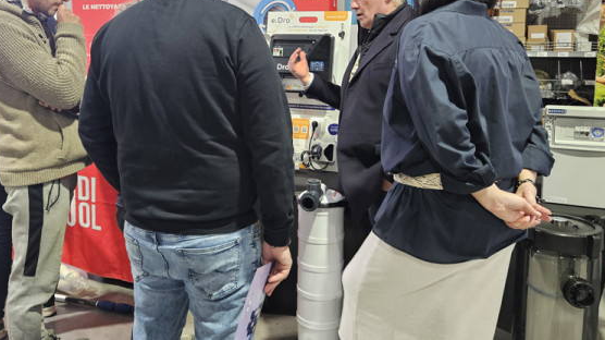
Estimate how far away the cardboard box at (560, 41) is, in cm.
374.8
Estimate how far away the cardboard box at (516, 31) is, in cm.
382.4
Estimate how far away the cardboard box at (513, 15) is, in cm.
384.4
